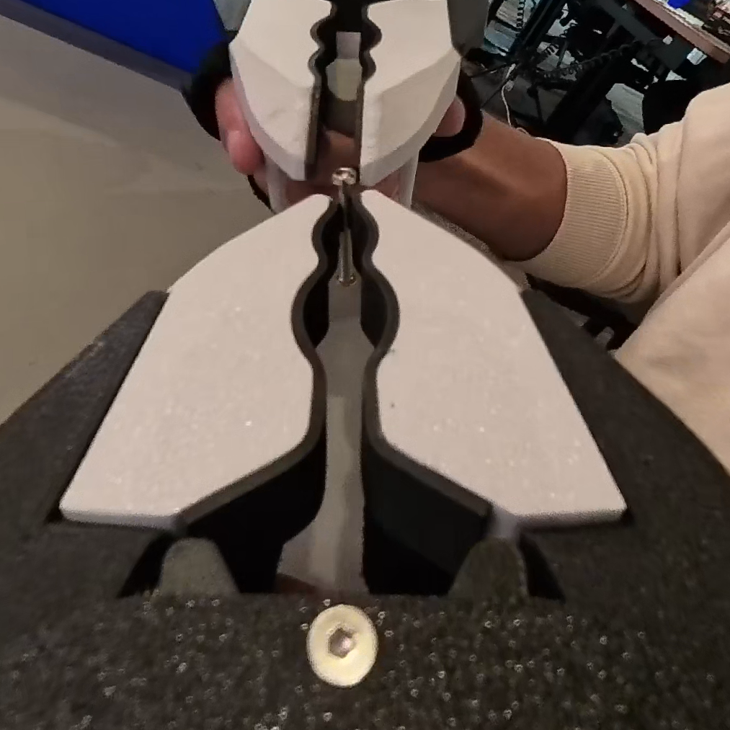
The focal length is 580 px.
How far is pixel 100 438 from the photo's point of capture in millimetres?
74

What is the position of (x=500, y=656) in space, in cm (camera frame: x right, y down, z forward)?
(1.1, 2.3, 5.5)

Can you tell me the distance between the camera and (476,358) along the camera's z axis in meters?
0.085

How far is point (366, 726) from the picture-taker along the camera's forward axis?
0.169ft

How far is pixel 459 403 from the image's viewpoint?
79 millimetres

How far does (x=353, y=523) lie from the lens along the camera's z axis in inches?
9.24

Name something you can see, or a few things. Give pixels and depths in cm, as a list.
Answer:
- small nut (344, 177): 12.6 cm
- thin metal screw (344, 246): 12.3 cm

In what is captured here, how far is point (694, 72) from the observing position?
6.108ft

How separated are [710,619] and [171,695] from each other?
0.049 meters

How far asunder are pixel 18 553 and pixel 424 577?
0.608ft

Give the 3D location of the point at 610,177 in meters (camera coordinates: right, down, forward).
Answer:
(0.185, -0.143, 0.422)

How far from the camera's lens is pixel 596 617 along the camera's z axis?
0.057 metres

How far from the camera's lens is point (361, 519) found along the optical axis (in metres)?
0.237

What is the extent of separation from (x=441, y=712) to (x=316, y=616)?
12 mm
